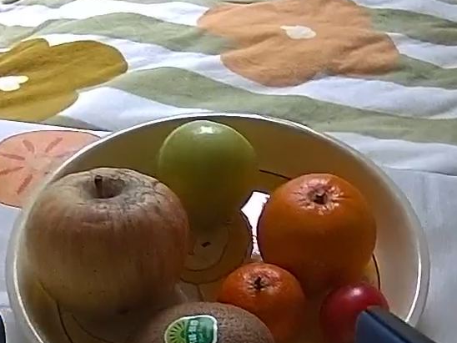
To keep the large orange at <317, 224> in view, which half of the photo should you cover, the right or left? left
If you convert top-origin pixel y to y-up coordinates using y' = height - y, which has the larger y', the large orange at <317, 224> or the cherry tomato at <340, 308>? the large orange
